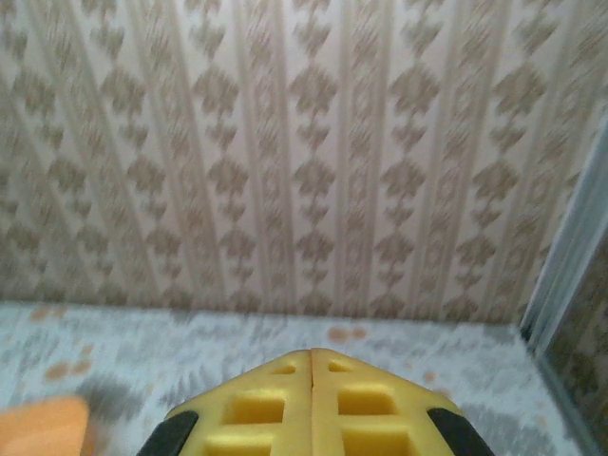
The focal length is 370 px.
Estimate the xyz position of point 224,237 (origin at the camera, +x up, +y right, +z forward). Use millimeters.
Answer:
(-19, -148, 672)

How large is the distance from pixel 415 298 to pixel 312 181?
31.2 cm

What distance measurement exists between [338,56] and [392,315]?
49.0cm

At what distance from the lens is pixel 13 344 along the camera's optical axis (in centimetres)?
69.1

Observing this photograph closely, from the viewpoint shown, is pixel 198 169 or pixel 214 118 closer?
pixel 214 118

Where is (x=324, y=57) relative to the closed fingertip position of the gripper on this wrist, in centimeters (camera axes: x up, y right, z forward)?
(26.6, 2.3, 40.6)

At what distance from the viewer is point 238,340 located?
27.15 inches

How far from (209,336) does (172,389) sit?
0.382 feet

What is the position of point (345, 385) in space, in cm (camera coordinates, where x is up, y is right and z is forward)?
(-3.1, 0.8, 7.2)

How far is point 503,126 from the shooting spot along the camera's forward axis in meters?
0.528

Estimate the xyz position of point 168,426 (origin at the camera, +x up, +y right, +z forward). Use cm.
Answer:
(-3.3, -2.3, 6.1)

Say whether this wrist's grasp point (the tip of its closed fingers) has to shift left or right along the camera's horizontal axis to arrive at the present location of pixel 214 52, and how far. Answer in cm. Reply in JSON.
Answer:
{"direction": "left", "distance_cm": 12.9}

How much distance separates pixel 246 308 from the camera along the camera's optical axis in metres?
0.758

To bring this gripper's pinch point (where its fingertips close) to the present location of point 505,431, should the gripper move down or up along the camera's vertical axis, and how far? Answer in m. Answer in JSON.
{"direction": "down", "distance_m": 0.263}

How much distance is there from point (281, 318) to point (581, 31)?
641 millimetres

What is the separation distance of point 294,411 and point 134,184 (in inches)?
25.35

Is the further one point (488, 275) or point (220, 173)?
point (488, 275)

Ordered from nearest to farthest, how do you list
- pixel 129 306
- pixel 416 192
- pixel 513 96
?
pixel 513 96
pixel 416 192
pixel 129 306

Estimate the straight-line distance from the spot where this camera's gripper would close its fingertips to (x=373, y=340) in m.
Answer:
0.626

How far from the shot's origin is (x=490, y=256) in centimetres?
64.8

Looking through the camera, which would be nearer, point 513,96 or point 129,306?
point 513,96

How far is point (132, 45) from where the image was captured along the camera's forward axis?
1.670ft

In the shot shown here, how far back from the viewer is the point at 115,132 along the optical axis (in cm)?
58.0

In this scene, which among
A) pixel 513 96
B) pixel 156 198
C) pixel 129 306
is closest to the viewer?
pixel 513 96

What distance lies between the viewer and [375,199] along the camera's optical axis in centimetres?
60.9

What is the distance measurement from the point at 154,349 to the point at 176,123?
40.7cm

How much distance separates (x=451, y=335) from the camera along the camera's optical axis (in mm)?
688
